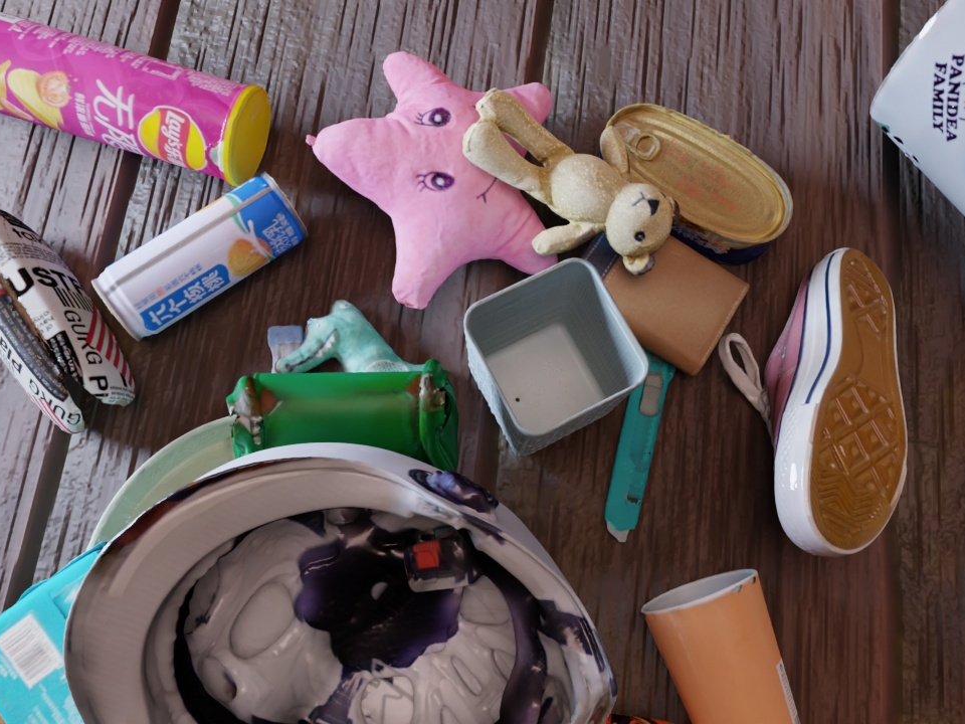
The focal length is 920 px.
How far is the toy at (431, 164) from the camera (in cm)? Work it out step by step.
Edge pixels: (400, 51), (528, 274)
Real size ~ 18.0 cm
Size in the image = sqrt((528 - 400)**2 + (274 - 51)**2) = 257 px
Depth = focal length * real size / size in the image = 920 * 18.0 / 257 = 64.4 cm
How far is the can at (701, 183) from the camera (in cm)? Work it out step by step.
Edge pixels: (612, 115), (773, 241)
Real size ~ 15.0 cm
Size in the image = sqrt((773 - 612)**2 + (241 - 115)**2) = 204 px
Depth = focal length * real size / size in the image = 920 * 15.0 / 204 = 67.6 cm
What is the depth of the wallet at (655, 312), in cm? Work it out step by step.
Edge pixels: (585, 249), (724, 333)
Real size ~ 11.6 cm
Size in the image = sqrt((724 - 585)**2 + (333 - 249)**2) = 162 px
Depth = focal length * real size / size in the image = 920 * 11.6 / 162 = 65.9 cm
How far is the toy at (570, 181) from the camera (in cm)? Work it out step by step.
Edge pixels: (462, 148), (672, 223)
Real size ~ 14.9 cm
Size in the image = sqrt((672 - 462)**2 + (223 - 148)**2) = 223 px
Depth = focal length * real size / size in the image = 920 * 14.9 / 223 = 61.5 cm
